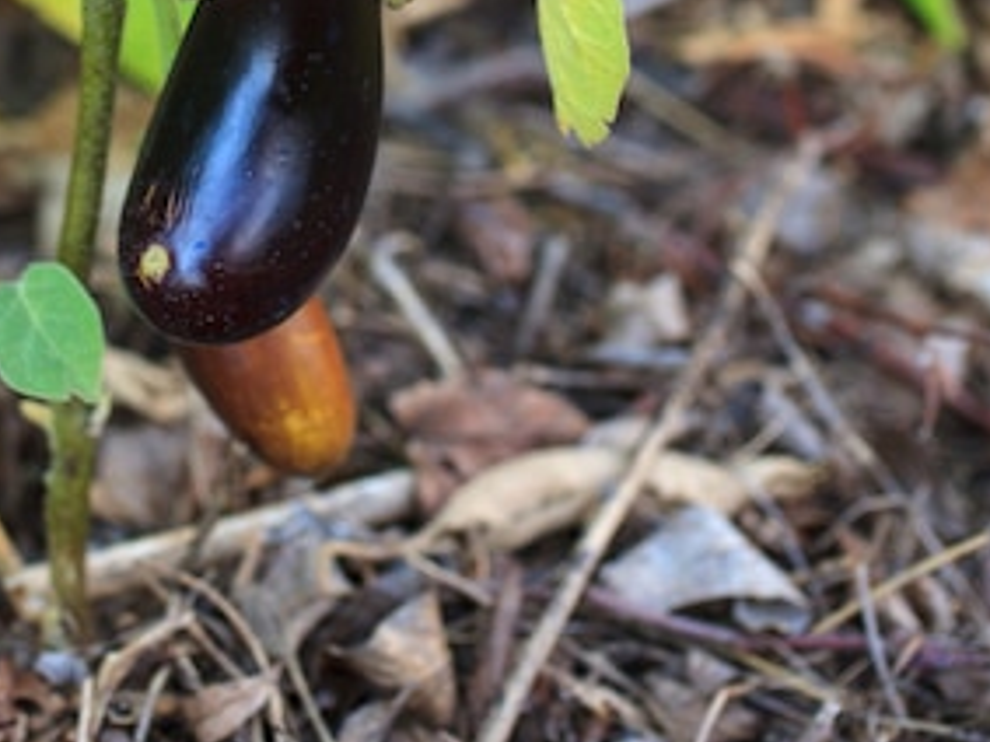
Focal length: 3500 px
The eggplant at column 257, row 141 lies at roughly 69 centimeters from the camera.
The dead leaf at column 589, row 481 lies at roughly 90 centimeters from the camera.
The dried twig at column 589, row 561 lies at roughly 87 centimeters from the camera.
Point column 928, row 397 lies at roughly 93 centimeters from the camera.
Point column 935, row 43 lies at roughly 113 centimeters from the camera.
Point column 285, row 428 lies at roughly 77 centimeters from the camera.
